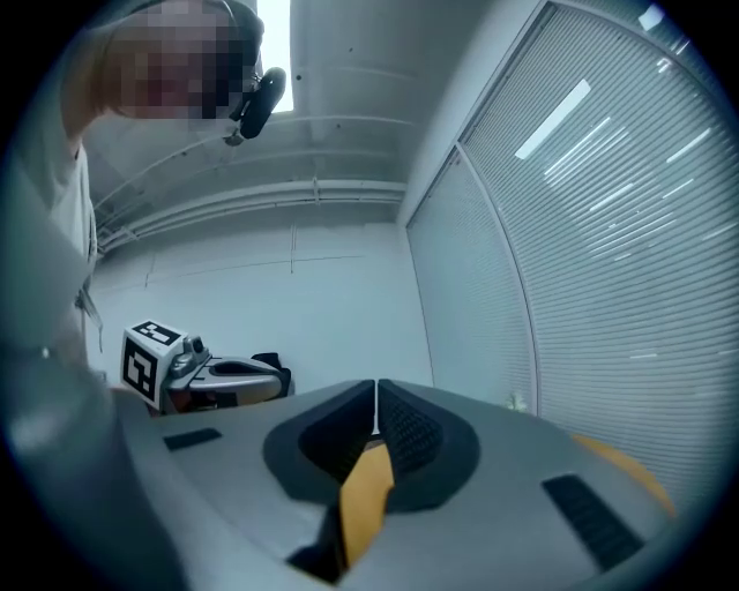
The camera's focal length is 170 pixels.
Could you figure out which of the spot at (x=527, y=300) and the spot at (x=225, y=180) is farther away?

the spot at (x=225, y=180)

Estimate depth: the spot at (x=424, y=275). (Unit: centimeters)

roughly 172 cm

Is the spot at (x=381, y=257) farther from the camera than the spot at (x=437, y=261), or is it the other way around?

the spot at (x=381, y=257)

How much distance separates the camera from the spot at (x=334, y=142) (centimeters)?

roughly 176 cm

What's the distance from my viewpoint to the spot at (x=403, y=135) (centimeters)?

roughly 164 cm

